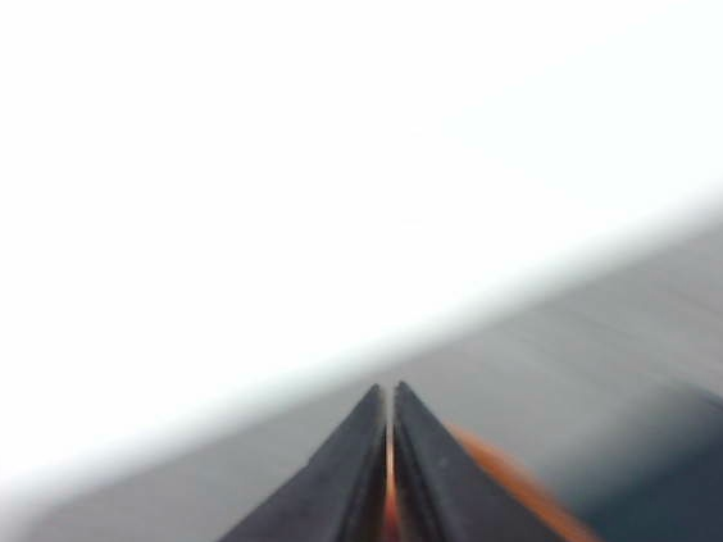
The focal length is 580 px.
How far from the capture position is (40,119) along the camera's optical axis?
61.0 cm

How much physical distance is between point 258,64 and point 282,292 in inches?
11.16

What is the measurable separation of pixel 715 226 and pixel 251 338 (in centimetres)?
79.0

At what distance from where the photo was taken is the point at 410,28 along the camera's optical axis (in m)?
0.724

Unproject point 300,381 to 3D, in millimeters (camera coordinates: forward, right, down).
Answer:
(816, -84, 153)

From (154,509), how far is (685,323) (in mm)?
684

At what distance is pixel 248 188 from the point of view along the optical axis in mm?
712

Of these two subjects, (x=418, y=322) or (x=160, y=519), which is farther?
(x=418, y=322)

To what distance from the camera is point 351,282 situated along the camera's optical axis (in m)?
0.806

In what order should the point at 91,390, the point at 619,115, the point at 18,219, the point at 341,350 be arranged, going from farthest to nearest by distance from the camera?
the point at 619,115
the point at 341,350
the point at 91,390
the point at 18,219

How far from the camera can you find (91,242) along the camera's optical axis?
66.9 cm

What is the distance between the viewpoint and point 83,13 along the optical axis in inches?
23.35

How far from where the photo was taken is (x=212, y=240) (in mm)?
716

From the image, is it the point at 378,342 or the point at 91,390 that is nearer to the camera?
the point at 91,390

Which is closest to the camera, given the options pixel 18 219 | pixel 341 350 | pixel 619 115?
pixel 18 219

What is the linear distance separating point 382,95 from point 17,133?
1.332 ft

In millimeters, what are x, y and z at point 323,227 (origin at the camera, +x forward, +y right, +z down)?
(766, -50, -57)

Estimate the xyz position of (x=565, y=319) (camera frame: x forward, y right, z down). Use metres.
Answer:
(0.817, 0.291, 0.069)

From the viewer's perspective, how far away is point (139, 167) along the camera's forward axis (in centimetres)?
66.1

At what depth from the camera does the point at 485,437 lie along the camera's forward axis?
2.109 feet

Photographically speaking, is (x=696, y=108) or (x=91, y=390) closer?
(x=91, y=390)

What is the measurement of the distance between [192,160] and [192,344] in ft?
0.749

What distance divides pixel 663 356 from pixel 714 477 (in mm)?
196
